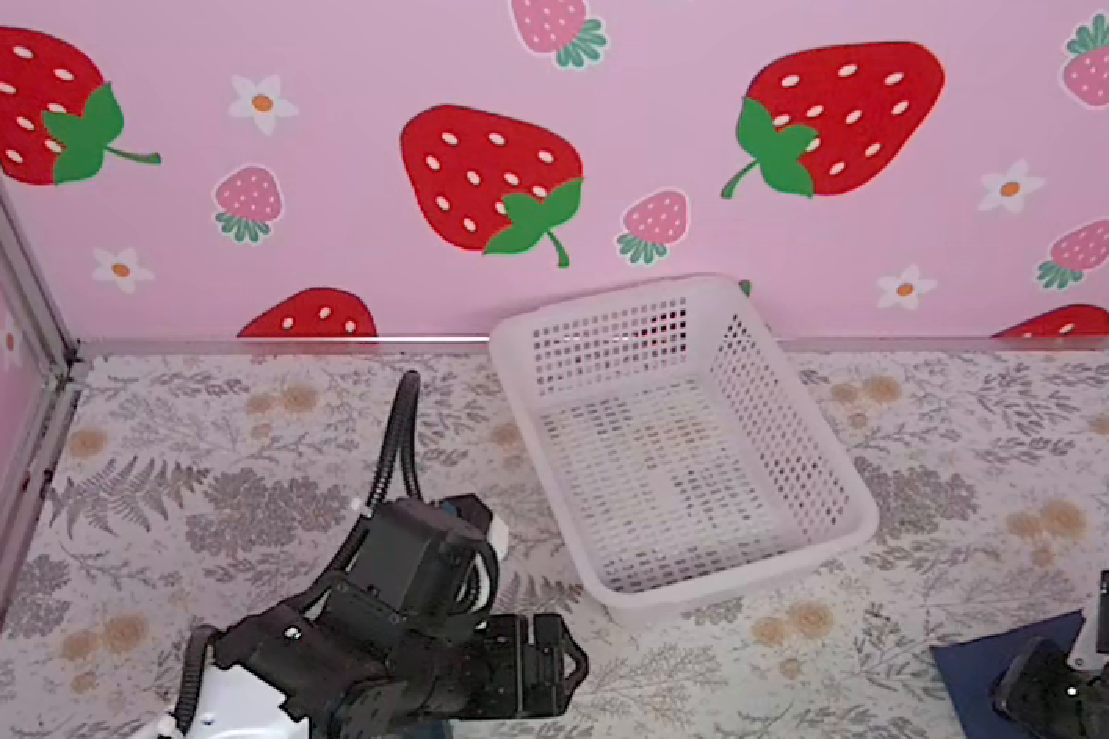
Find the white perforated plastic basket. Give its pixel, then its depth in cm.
(680, 457), 113.8 cm
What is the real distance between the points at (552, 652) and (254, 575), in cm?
42.4
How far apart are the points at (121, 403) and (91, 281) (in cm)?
13.5
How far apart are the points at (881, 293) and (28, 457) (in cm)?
92.9
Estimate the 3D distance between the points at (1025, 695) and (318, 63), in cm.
80.0
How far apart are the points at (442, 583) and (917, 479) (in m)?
0.644
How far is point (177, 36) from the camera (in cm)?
100.6
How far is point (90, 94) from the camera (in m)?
1.056
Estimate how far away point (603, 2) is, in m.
0.988
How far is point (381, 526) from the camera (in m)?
0.642
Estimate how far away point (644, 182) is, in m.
1.135
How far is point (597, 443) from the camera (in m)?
1.154
